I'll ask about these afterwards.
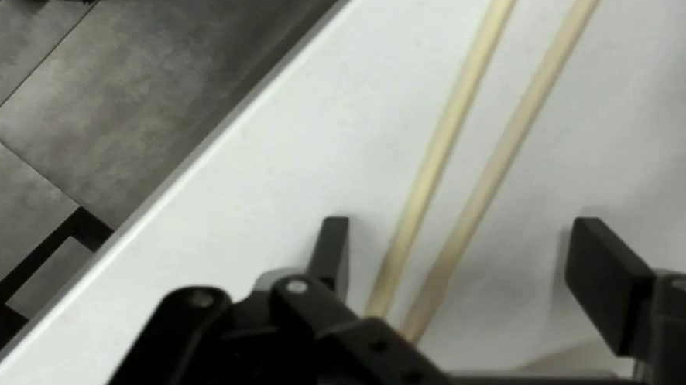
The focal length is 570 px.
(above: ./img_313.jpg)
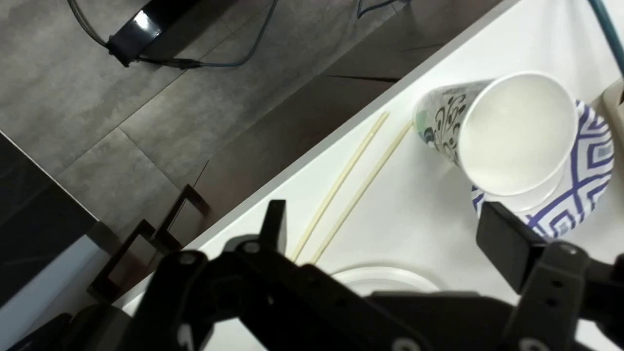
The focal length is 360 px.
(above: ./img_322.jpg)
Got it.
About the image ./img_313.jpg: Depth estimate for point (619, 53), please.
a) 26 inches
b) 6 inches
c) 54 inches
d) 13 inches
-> b)
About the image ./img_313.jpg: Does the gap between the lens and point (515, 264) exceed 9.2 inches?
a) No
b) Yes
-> a)
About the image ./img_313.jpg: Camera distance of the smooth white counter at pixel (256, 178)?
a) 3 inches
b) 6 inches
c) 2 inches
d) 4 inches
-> b)
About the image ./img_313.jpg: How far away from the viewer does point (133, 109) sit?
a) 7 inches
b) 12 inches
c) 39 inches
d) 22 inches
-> c)
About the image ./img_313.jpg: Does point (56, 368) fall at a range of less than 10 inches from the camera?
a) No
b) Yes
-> b)
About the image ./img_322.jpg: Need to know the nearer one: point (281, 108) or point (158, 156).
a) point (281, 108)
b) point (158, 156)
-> a)
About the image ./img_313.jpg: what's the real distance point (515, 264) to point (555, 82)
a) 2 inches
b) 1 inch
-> a)
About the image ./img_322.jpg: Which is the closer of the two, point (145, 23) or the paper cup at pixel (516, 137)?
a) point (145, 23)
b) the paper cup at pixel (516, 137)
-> b)
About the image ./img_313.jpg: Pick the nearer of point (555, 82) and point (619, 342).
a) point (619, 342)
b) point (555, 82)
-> a)
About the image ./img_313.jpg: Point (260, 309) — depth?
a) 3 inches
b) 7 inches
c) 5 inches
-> c)
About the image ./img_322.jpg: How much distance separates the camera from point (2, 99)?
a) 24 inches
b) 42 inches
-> b)
